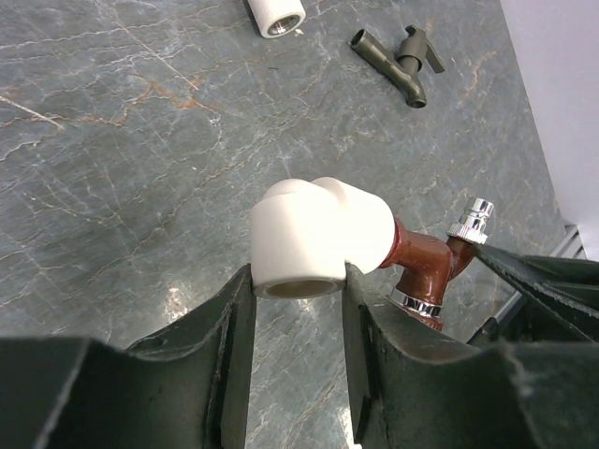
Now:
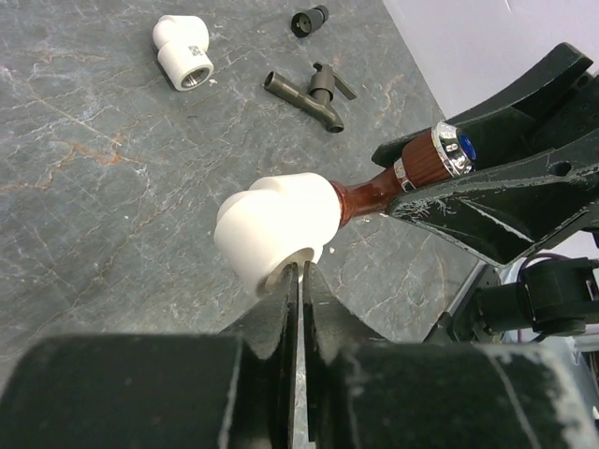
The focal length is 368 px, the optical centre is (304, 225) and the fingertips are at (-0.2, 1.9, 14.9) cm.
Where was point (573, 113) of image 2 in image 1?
out of view
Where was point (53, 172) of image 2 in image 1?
[129, 109]
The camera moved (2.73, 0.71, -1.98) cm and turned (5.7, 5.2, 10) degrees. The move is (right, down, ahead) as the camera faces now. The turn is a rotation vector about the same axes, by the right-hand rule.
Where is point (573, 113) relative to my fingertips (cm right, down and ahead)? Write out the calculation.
Same point in image 1: out of view, so can't triangulate
Estimated depth ≈ 19.8 cm
Right of the camera = (x − centre x) × depth ÷ focal length = (573 − 304) × 19.8 ÷ 368 = 14.5 cm
Down from the camera = (y − centre y) × depth ÷ focal length = (113 − 225) × 19.8 ÷ 368 = -6.0 cm
Offset = (right, down, depth) − fingertips = (14.5, -6.0, 19.8) − (-0.2, 1.9, 14.9) = (14.7, -7.9, 4.9) cm
Between the fingers? no
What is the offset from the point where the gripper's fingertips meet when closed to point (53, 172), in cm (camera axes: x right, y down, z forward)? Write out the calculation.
Same point in image 1: (129, 109)
Lens distortion: small
With the camera's turn undone = (129, 109) rotated by (-5.7, -5.2, -10) degrees = (76, 179)
Disparity in x = 76 − 53 = 23 px
Pixels from centre = 76 − 304 = -228 px
Depth = (focal length × move right − pixels from centre × move ahead) ÷ disparity = (368 × 2.73 − (-228) × (-1.98)) ÷ 23 = (1004.64 − 451.44) ÷ 23 = 553.2 ÷ 23 = 24.1 cm
Right of the camera ≈ -16.6 cm
Down from the camera ≈ -3.5 cm
Offset = (right, down, depth) − fingertips = (-16.6, -3.5, 24.1) − (-0.2, 1.9, 14.9) = (-16.4, -5.4, 9.2) cm
Between the fingers? no
